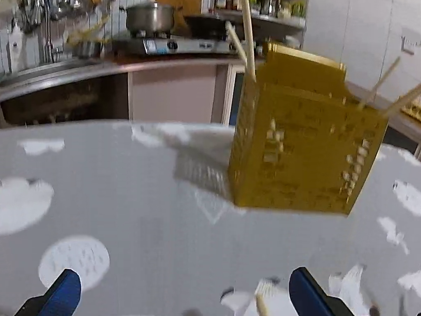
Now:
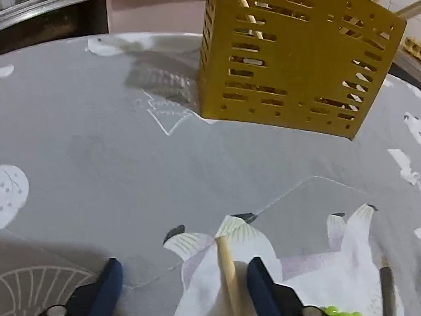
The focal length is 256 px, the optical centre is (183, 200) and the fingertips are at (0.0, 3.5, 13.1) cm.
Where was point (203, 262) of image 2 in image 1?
[247, 311]
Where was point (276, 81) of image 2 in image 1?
[291, 179]
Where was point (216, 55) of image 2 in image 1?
[249, 164]
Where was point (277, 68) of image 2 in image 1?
[292, 169]
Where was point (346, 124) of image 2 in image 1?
[342, 205]
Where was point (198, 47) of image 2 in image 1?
[227, 144]
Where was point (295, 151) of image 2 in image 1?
[305, 230]
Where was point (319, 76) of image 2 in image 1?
[323, 171]
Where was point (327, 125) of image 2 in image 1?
[328, 207]
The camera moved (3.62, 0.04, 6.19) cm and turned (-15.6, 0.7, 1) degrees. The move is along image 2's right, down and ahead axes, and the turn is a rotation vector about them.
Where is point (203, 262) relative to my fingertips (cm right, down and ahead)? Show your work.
Match in image 1: (247, 311)
Lens distortion: too large to triangulate
Estimated depth ≈ 12.6 cm
Right of the camera = (x − centre x) × depth / focal length = (203 − 183) × 12.6 / 256 = 1.0 cm
Down from the camera = (y − centre y) × depth / focal length = (262 − 200) × 12.6 / 256 = 3.1 cm
From the fingertips = (right, down, depth) − fingertips = (1.0, 3.1, 12.6) − (0.0, 3.5, 13.1) = (1.0, -0.4, -0.5) cm
Between the fingers? yes
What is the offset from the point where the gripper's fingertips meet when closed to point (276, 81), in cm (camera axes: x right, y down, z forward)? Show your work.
Match in image 1: (291, 179)
Lens distortion: too large to triangulate
Estimated depth ≈ 16.5 cm
Right of the camera ≈ 6.9 cm
Down from the camera ≈ -8.7 cm
From the fingertips = (right, down, depth) − fingertips = (6.9, -8.7, 16.5) − (0.0, 3.5, 13.1) = (6.9, -12.2, 3.4) cm
Between the fingers? no
